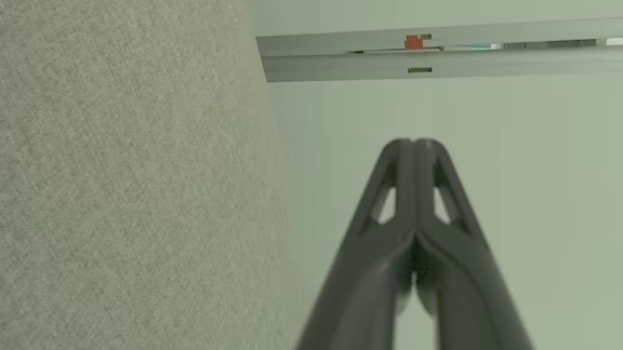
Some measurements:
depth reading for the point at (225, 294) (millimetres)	355
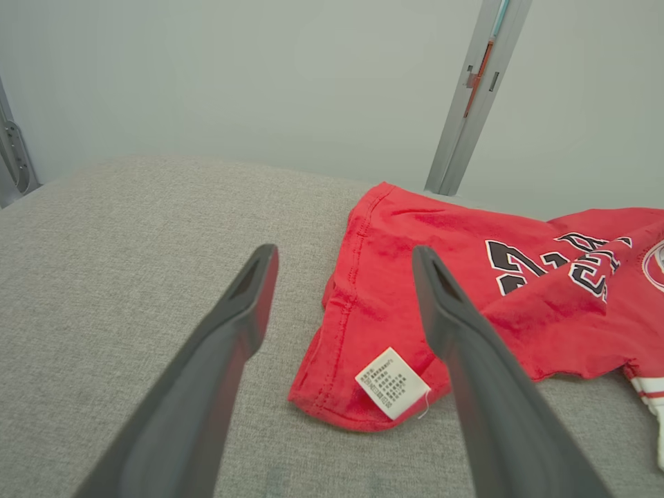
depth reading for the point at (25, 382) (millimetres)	181
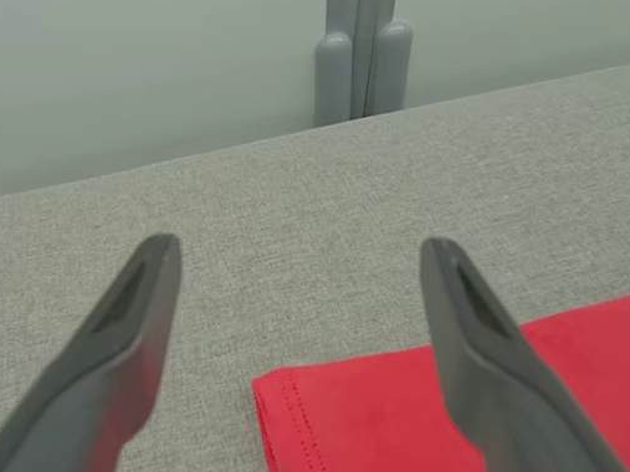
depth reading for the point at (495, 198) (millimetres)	330
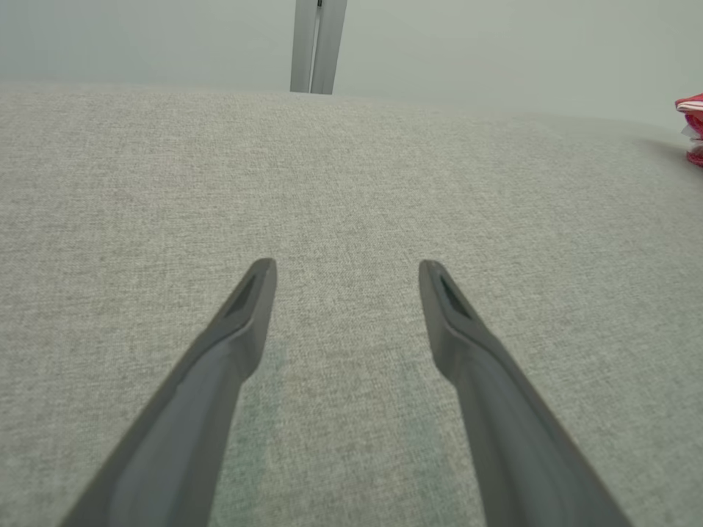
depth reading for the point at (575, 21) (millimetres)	639
